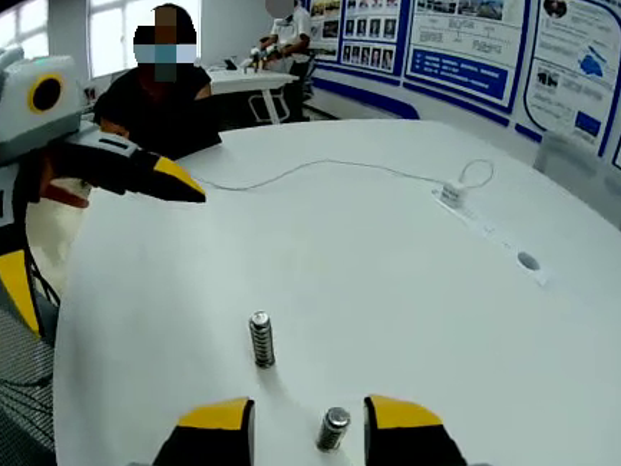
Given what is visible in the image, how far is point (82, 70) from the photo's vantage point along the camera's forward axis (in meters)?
2.841

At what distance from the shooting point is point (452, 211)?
46.2 centimetres

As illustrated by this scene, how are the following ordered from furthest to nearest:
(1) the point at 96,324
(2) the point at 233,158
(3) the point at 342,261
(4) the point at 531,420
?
(2) the point at 233,158
(3) the point at 342,261
(1) the point at 96,324
(4) the point at 531,420

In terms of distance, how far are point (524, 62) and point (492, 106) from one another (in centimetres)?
47.0

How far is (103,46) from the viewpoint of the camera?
2824 millimetres

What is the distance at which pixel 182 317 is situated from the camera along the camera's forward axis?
26.1cm

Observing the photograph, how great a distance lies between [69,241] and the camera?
157.7 centimetres

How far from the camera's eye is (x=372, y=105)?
10.256 ft

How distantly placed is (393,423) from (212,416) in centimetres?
5.9

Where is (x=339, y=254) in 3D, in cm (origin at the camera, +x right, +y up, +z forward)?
(3.4, -2.5, 35.3)

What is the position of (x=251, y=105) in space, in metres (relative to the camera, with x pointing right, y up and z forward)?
(-0.457, 1.008, 2.197)

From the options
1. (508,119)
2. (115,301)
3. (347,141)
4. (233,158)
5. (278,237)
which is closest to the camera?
(115,301)

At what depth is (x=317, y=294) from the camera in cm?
29.9

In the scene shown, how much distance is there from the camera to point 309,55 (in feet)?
7.907

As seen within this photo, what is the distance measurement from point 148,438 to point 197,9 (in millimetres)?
4709

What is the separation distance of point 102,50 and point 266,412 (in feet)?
15.450

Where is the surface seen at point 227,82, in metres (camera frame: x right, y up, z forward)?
(-0.572, 1.057, 1.866)

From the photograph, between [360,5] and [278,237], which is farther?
[360,5]

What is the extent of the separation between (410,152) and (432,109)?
2127 mm

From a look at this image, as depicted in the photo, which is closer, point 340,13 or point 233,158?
point 233,158

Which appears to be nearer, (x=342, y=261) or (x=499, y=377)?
(x=499, y=377)

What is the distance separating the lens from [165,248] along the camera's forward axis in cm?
34.4

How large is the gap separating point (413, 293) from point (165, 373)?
0.256m
